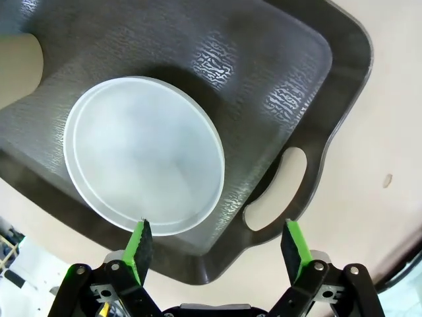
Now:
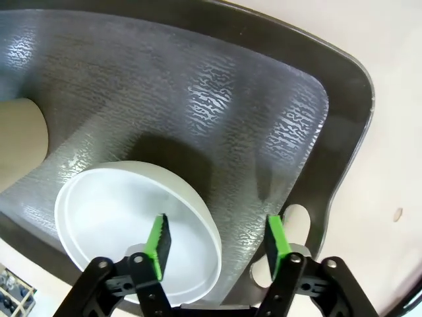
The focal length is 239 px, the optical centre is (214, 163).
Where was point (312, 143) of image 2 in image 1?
[314, 92]
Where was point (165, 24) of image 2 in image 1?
out of view
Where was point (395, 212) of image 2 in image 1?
[385, 178]
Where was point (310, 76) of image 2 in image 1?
[318, 33]
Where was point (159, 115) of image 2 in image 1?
[179, 48]
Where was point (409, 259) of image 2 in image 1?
[394, 233]
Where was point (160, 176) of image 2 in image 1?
[178, 90]
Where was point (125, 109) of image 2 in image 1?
[147, 40]
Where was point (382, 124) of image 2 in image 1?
[379, 88]
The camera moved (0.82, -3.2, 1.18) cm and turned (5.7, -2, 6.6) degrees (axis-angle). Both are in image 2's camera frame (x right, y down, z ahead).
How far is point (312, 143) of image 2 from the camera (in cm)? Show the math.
Same point in image 1: (314, 92)
Lens distortion: too large to triangulate
Depth by eye ≈ 15.5 cm
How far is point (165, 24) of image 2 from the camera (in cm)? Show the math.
Same point in image 1: out of view, so can't triangulate
Depth by eye ≈ 13.5 cm
